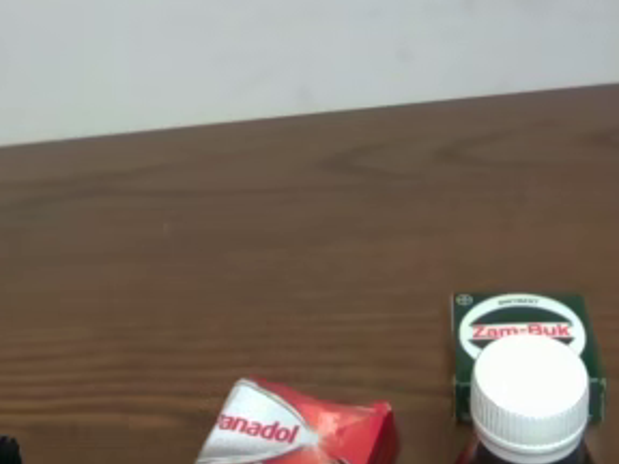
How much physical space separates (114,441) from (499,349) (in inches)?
8.47

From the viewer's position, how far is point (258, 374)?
0.357m

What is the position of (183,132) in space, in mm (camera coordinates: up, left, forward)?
(89, 111, 628)

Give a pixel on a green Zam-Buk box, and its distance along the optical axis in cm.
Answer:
(523,310), 32.6 cm

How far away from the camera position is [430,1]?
0.556 meters

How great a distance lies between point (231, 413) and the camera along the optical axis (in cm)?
28.6

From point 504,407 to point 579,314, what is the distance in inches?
6.39

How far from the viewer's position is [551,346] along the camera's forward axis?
0.614ft

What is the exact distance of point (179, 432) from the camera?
1.089 ft

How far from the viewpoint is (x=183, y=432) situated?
0.332 meters

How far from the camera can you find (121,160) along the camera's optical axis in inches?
23.56

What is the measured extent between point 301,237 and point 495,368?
0.281m

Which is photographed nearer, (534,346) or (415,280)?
(534,346)

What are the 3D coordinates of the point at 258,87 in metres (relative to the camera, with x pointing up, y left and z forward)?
(0.126, 0.043, 0.607)

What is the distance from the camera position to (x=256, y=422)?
0.922ft

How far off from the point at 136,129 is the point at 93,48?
8.0cm

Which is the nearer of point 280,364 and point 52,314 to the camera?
point 280,364
